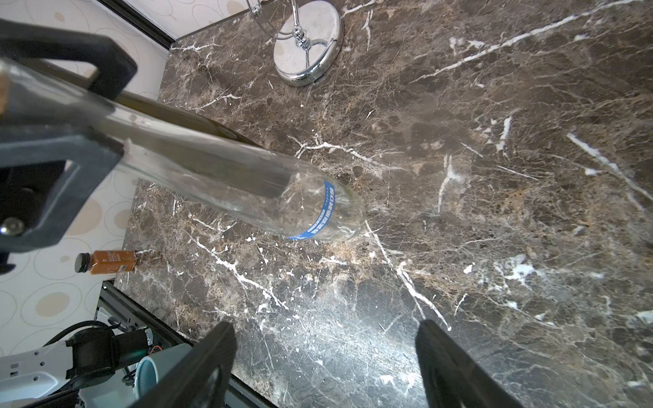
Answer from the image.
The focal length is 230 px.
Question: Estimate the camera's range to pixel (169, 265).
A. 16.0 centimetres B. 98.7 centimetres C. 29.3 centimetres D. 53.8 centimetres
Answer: D.

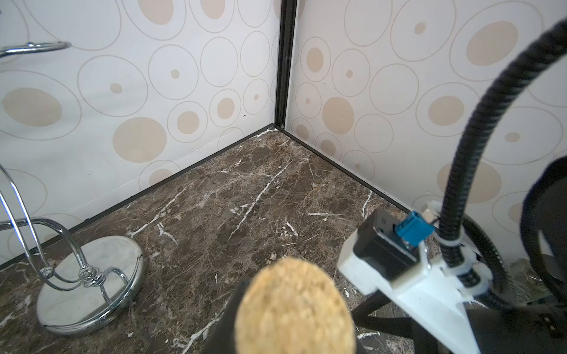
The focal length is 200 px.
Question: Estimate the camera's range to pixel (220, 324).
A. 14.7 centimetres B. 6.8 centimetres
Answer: B.

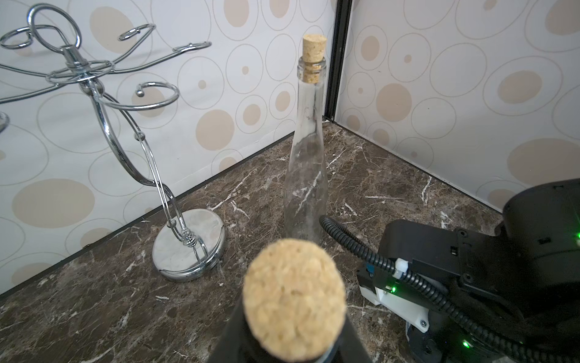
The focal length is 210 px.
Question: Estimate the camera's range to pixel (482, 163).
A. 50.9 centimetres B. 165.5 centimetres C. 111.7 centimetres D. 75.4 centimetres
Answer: A.

